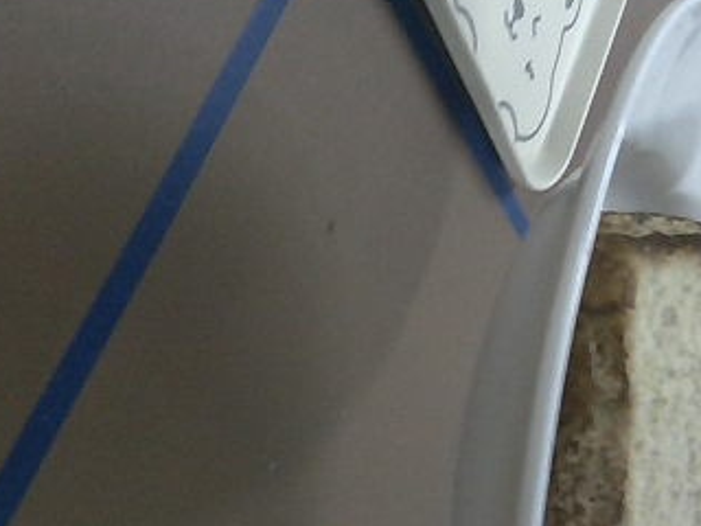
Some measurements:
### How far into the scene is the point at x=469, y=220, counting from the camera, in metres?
Approx. 0.384 meters

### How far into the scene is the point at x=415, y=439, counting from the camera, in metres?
Approx. 0.376 meters

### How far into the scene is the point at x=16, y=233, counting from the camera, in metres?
Approx. 0.210 meters

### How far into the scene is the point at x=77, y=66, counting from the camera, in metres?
Approx. 0.215 meters

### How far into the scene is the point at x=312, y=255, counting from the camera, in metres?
Approx. 0.300 meters

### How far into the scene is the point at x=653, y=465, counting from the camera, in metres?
Approx. 0.177 meters

